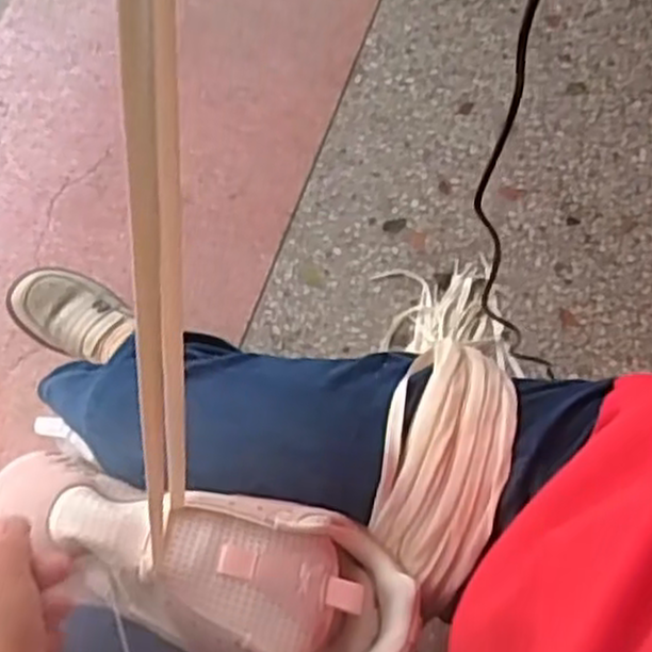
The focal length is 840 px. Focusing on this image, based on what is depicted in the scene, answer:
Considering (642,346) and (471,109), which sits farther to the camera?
(471,109)

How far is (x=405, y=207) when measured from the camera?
1.105 m

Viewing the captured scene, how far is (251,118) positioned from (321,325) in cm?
32.6

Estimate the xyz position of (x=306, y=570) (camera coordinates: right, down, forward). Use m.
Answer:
(-0.011, 0.134, 0.463)

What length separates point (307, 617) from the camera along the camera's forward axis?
0.456m

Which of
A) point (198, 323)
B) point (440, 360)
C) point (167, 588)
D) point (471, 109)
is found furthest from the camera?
point (471, 109)

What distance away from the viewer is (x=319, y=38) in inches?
47.86

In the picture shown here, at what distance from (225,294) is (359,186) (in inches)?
9.28

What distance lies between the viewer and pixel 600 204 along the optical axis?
1136mm

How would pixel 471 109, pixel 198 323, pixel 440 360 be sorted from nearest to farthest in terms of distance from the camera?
pixel 440 360
pixel 198 323
pixel 471 109

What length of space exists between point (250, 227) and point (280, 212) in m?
0.045

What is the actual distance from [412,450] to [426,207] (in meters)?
0.671

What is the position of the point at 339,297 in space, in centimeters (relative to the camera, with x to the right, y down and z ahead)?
(1.6, -3.5, 104.3)

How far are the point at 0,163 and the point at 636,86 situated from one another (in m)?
0.908

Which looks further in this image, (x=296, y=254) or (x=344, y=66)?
(x=344, y=66)

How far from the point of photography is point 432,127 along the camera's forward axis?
116.1 cm

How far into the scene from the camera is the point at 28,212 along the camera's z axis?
108.6cm

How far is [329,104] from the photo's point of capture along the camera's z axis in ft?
3.812

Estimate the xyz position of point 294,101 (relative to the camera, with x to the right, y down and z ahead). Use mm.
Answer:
(-44, -311, 1164)

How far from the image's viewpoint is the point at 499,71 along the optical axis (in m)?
1.207

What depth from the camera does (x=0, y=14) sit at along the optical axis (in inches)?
49.12

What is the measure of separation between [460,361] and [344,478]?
10.0cm

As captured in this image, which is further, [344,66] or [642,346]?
[344,66]
